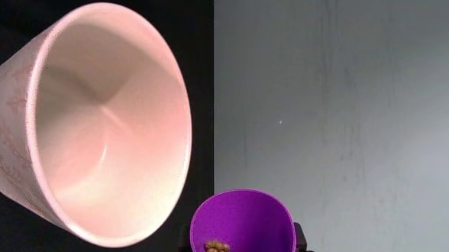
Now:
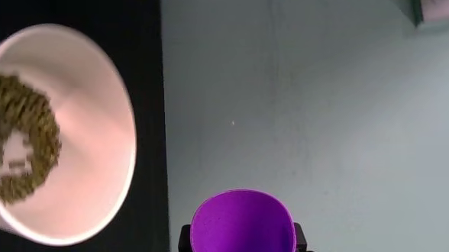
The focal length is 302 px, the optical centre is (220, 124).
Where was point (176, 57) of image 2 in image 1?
[223, 51]
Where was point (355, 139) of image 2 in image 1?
[416, 146]
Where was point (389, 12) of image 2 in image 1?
out of view
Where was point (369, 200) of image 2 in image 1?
[430, 215]
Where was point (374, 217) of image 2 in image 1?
[434, 234]
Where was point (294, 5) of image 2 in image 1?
out of view
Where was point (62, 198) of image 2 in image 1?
[111, 194]
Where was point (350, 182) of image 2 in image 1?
[407, 192]
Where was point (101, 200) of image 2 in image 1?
[151, 199]
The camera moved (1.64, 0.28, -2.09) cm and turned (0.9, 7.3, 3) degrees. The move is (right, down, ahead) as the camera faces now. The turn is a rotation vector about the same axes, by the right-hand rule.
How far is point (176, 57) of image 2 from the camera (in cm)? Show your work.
Same point in image 1: (223, 51)
Lens distortion: small
Corrected for the turn = (223, 51) rotated by (-0.9, -7.3, -3) degrees = (181, 56)
Parallax in x = 181 − 176 = 5 px, too small to triangulate
Depth ≈ 80.2 cm
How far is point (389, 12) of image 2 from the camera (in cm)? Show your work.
Same point in image 1: out of view, so can't triangulate
Depth ≈ 67.4 cm
